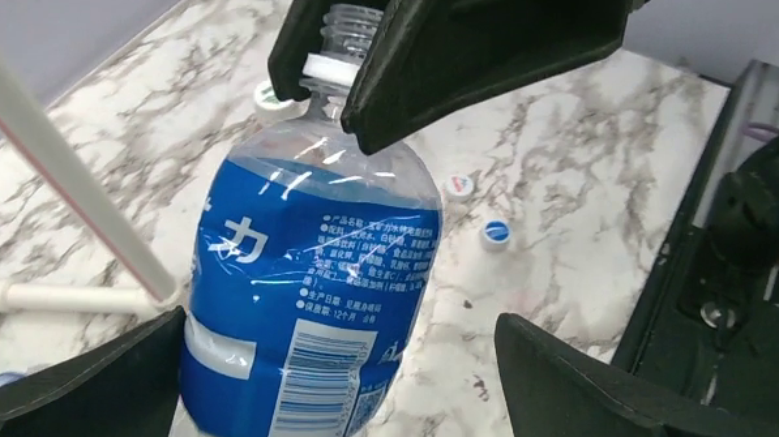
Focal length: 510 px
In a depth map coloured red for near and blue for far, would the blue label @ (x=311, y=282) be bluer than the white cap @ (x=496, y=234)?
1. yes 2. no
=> 2
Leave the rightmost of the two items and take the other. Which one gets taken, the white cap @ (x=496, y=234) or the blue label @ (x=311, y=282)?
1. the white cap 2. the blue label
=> 2
